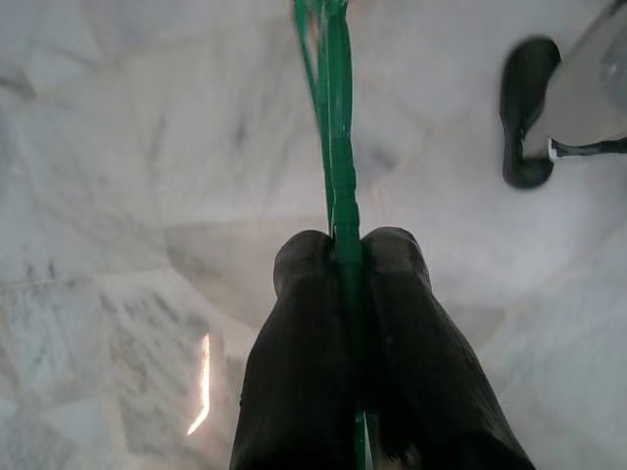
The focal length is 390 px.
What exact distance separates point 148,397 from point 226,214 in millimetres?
441

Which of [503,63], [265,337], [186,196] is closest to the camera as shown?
[265,337]

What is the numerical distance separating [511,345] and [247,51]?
2.034 ft

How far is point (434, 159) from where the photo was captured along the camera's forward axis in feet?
1.907

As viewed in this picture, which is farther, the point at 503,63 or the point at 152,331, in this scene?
the point at 152,331

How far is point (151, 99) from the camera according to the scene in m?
0.696

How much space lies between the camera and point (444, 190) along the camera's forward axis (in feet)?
1.935

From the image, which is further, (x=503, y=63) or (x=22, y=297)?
(x=22, y=297)

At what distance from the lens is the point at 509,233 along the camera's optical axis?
0.583 m

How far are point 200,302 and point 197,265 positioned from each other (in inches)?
2.79

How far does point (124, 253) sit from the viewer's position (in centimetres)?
77.4

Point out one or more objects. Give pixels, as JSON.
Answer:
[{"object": "thin green plastic hanger", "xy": [338, 147]}, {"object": "pale marble floor", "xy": [119, 147]}]

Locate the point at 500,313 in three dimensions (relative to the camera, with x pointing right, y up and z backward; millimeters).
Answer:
(292, -119, -619)

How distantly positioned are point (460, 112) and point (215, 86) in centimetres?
38.5

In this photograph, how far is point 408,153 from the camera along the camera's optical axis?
58.8 centimetres

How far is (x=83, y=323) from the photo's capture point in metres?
0.828

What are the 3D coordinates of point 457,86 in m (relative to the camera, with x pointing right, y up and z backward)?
(0.199, 0.212, -0.548)

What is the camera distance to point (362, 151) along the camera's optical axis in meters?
0.604
